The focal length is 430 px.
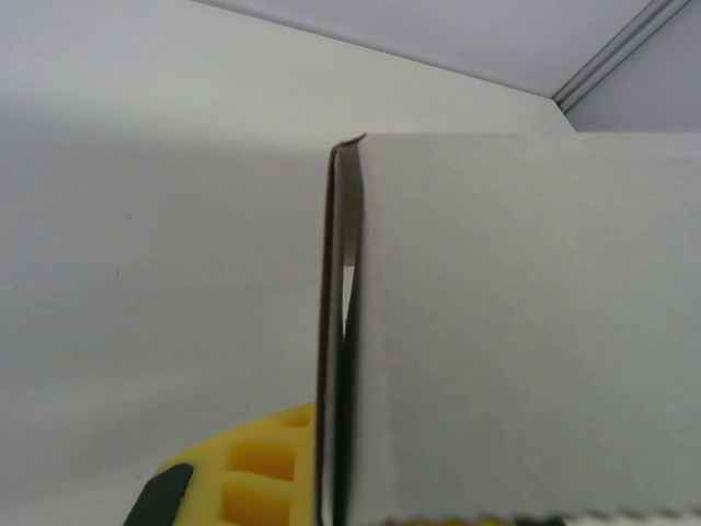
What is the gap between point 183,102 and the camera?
30.4cm

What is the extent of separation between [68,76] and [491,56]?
524mm

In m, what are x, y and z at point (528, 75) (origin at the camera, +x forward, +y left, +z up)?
(0.646, -0.276, 0.285)

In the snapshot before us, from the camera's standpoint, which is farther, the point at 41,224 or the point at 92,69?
the point at 92,69

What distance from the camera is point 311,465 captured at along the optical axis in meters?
0.068

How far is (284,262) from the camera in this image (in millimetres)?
274

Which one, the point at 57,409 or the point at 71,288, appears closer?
the point at 57,409

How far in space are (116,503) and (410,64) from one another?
1.676 feet

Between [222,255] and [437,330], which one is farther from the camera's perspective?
[222,255]

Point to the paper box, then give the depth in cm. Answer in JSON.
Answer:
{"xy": [526, 329], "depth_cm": 5.7}

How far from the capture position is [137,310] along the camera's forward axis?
0.215 m

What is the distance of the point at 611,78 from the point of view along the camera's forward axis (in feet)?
2.164

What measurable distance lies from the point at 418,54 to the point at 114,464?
1.797 feet

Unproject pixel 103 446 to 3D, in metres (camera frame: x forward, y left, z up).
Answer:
(0.179, 0.102, -0.077)

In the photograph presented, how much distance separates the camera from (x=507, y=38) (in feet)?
1.886

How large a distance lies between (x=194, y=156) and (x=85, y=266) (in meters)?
0.105

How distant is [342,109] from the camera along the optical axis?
0.397 metres

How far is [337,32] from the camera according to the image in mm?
485
